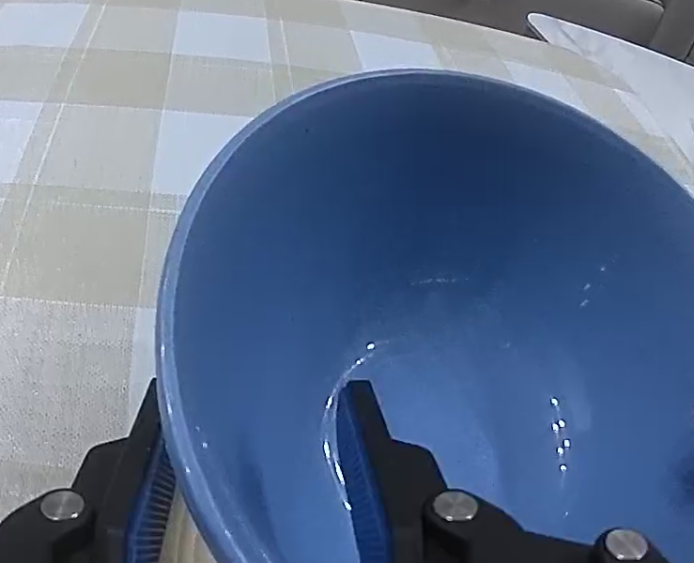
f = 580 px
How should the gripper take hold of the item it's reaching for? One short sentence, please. Close the fingers gently on either side of the bowl's rim and keep it level while lifting.
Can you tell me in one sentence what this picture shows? A black gripper with blue-lined fingers straddles the rim of an empty-looking blue bowl on a beige and white checked cloth.
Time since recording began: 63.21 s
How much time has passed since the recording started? 63.21 seconds
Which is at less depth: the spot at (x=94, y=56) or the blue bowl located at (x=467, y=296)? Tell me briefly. Going with the blue bowl located at (x=467, y=296).
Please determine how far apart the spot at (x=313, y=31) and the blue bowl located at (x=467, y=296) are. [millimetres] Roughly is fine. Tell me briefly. About 415 mm, straight-line.
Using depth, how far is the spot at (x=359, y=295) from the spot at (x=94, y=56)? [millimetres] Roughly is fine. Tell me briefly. About 368 mm.
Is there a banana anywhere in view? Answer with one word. No
